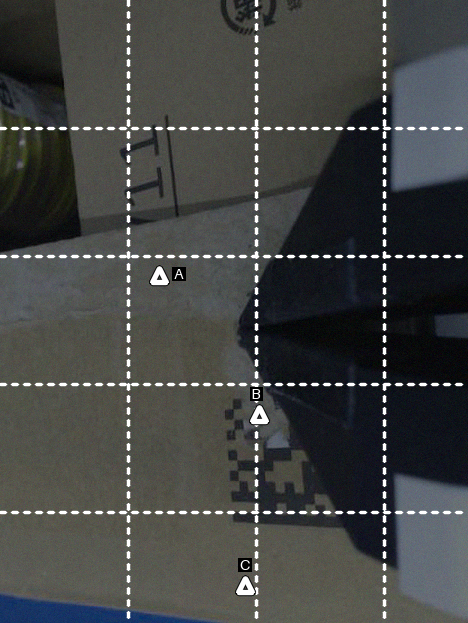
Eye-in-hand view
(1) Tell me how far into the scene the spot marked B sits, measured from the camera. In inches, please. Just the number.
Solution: 7
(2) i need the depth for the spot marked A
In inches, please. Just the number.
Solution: 8
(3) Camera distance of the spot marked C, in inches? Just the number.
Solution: 7
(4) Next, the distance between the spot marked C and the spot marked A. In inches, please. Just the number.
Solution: 3
